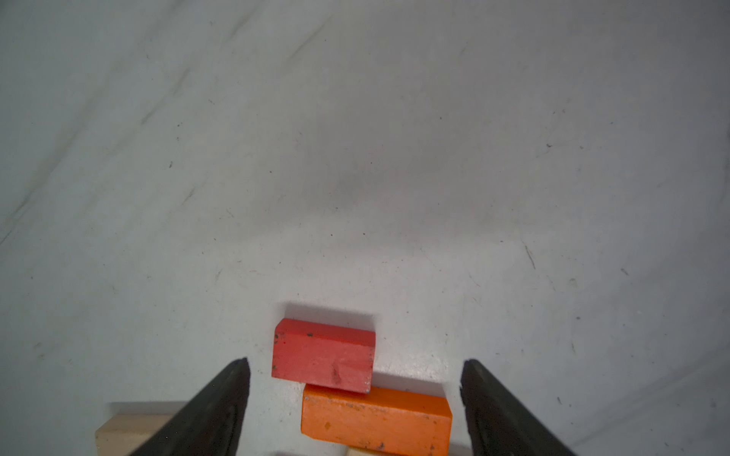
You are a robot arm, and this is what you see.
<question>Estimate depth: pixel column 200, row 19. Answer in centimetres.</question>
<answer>Its depth is about 15.6 cm.</answer>
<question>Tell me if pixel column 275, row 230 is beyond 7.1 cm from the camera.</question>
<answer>Yes.</answer>
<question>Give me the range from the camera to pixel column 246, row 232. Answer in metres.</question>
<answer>The camera is 0.163 m from pixel column 246, row 232.</answer>
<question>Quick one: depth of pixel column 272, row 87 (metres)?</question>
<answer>Pixel column 272, row 87 sits about 0.156 m away.</answer>
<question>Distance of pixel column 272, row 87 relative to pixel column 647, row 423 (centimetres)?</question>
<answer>About 29.2 cm apart.</answer>
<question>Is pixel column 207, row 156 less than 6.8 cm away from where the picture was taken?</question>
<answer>No.</answer>
